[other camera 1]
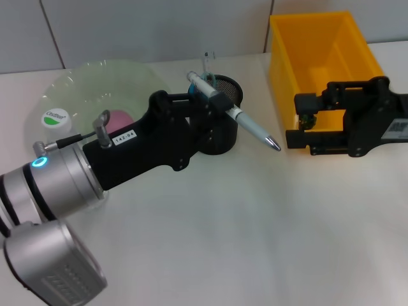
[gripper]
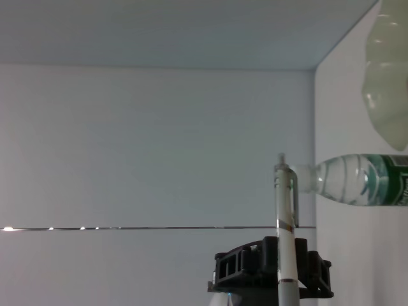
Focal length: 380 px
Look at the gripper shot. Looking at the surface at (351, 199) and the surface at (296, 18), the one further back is the surface at (296, 18).
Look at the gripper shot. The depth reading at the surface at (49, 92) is 35.3 in.
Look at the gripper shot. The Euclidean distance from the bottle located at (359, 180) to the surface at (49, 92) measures 28.8 in.
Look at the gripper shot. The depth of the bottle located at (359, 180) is 16.7 in.
